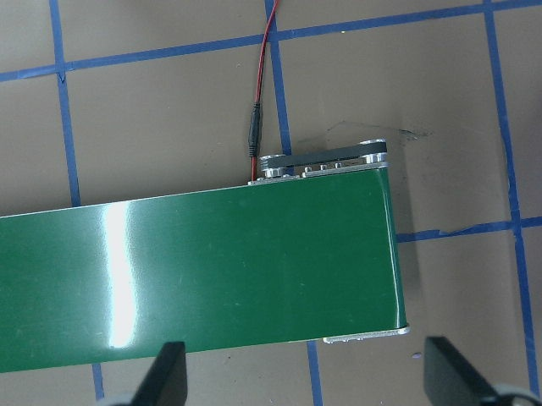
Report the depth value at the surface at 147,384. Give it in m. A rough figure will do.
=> 0.11 metres.
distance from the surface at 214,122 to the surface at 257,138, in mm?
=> 52 millimetres.
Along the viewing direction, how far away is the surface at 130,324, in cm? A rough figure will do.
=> 38 centimetres.
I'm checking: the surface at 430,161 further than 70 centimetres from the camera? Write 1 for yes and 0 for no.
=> 0
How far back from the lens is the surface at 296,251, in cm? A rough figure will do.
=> 37 centimetres.
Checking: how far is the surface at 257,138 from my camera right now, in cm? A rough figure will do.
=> 43 centimetres.
